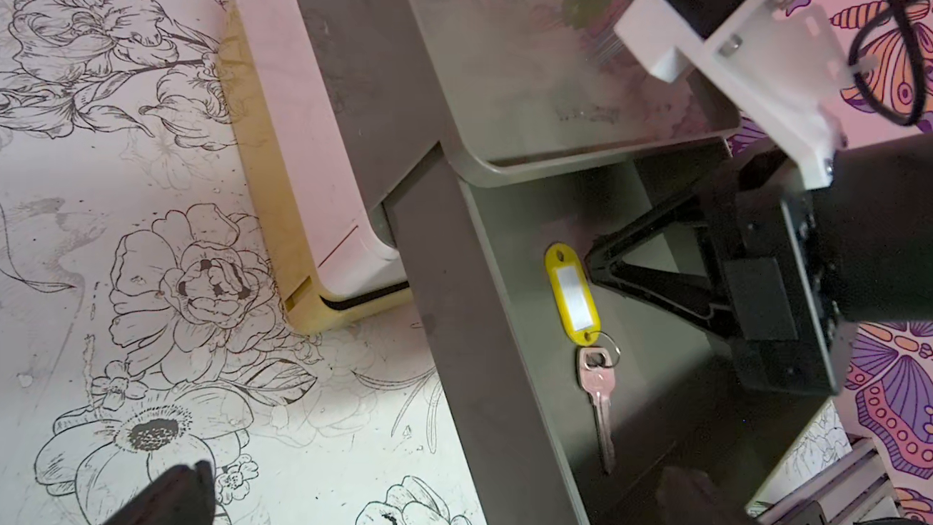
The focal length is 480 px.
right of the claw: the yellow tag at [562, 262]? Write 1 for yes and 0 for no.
1

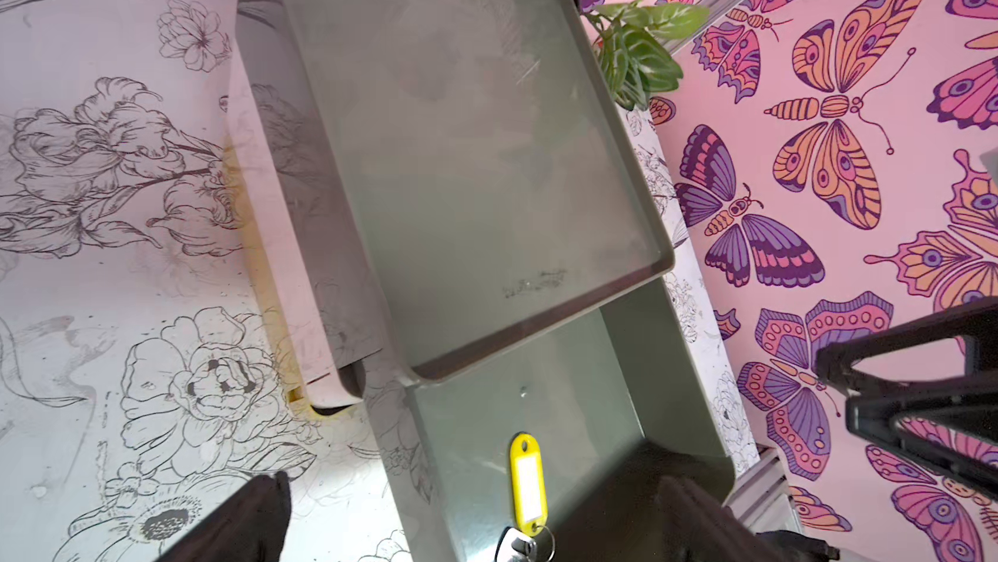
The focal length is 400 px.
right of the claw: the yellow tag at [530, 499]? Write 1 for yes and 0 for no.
1

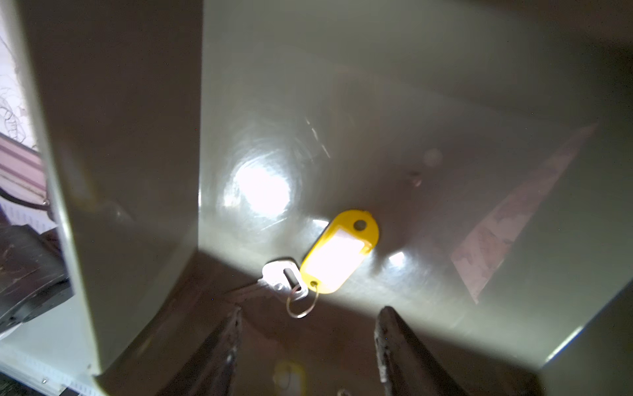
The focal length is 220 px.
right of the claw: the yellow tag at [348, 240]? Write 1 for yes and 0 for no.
1

